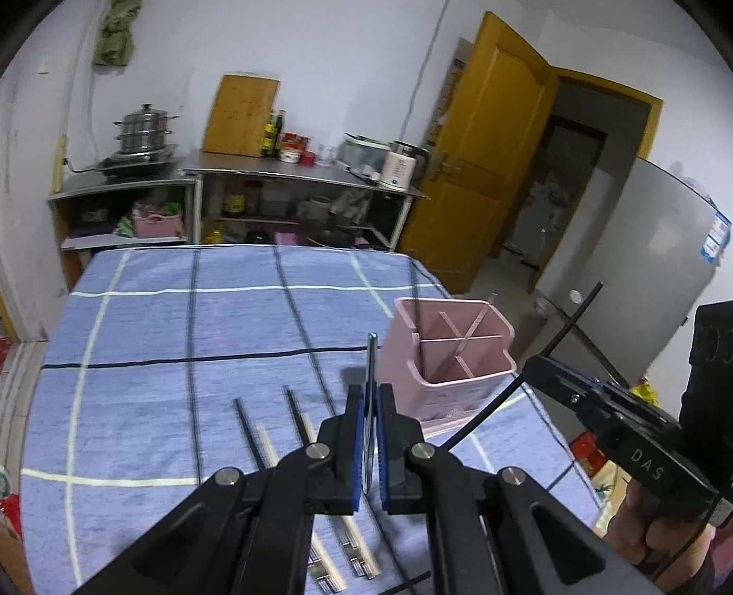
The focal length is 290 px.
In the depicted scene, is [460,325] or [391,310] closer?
[460,325]

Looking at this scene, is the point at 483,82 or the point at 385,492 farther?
the point at 483,82

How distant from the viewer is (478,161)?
1.535 meters

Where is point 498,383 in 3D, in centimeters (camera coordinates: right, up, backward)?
(15.8, -10.1, -31.5)

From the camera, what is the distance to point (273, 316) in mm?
424

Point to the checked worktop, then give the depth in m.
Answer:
[158,332], 0.328 m

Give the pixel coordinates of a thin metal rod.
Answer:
(371,371)

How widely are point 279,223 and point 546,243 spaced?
357.5 centimetres

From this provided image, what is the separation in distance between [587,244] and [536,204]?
125.0cm

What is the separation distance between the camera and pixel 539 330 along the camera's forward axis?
7.285ft

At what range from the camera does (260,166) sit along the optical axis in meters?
1.146

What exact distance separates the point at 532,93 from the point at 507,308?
1.778 m

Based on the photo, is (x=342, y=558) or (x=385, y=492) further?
(x=342, y=558)

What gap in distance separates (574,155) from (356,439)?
12.353ft

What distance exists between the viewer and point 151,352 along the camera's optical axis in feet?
0.981

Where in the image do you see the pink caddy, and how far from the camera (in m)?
(449, 361), 0.319 m

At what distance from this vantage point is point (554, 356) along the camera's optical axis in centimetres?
105.5

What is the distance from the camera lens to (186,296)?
402mm

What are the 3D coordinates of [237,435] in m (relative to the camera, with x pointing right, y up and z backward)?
(-0.136, -0.143, -0.262)

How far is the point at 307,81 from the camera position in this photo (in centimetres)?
122.5
